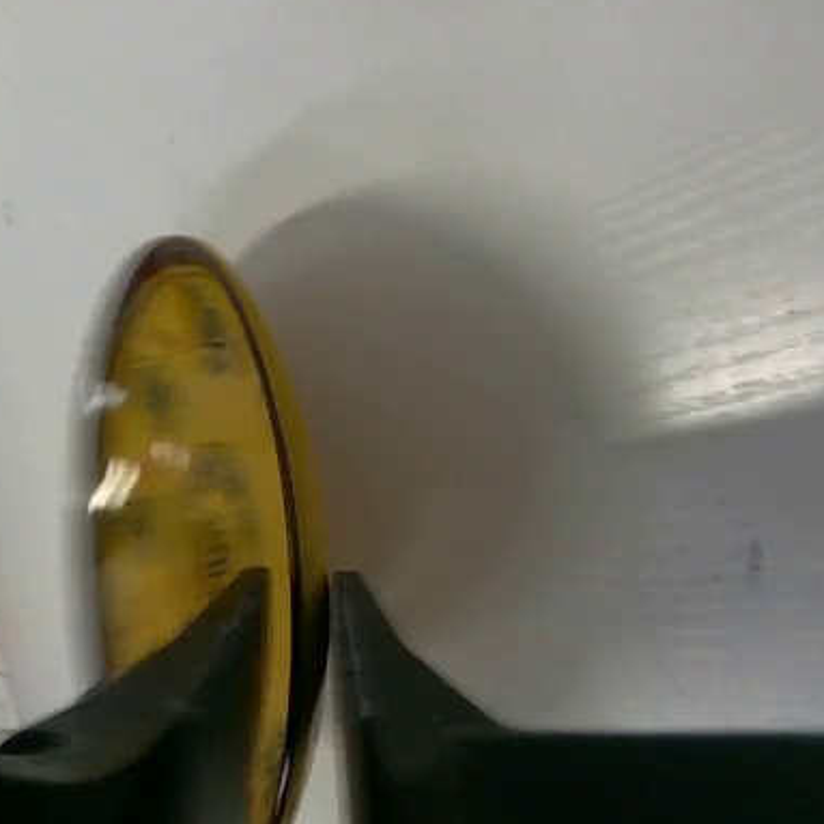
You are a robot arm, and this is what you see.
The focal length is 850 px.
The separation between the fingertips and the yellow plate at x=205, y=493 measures 6.4 centimeters.
